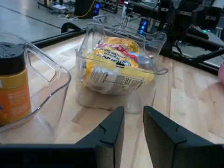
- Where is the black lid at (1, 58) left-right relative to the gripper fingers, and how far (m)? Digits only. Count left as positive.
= 0.139
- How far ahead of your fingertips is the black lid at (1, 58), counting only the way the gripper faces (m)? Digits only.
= 0.064
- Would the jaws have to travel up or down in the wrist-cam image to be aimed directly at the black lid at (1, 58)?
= up
